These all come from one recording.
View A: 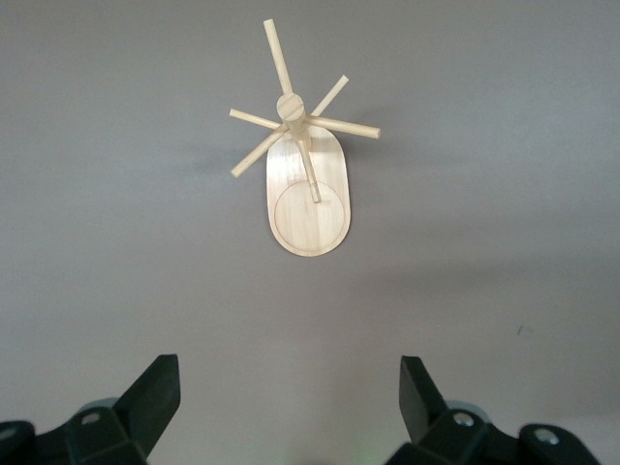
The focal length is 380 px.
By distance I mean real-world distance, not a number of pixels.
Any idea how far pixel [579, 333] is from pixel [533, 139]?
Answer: 35.2 centimetres
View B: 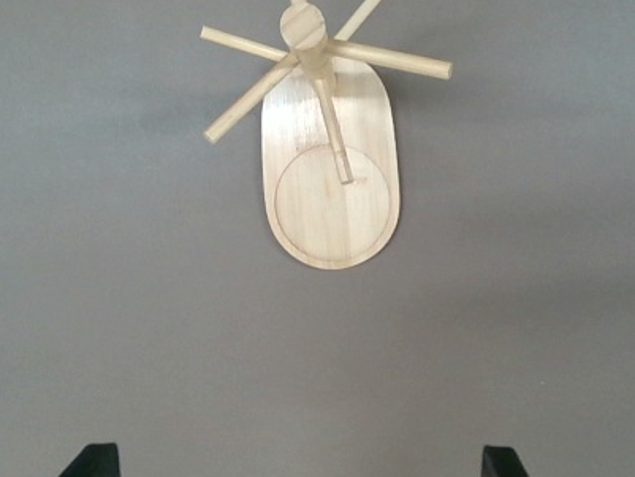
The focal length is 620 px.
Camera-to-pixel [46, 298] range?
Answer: 67.1 centimetres
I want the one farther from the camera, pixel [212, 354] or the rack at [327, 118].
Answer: pixel [212, 354]
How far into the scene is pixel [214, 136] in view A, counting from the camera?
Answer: 63.1 centimetres
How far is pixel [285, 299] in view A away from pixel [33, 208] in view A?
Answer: 46.9 centimetres
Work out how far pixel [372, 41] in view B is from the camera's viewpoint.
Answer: 61.7 centimetres
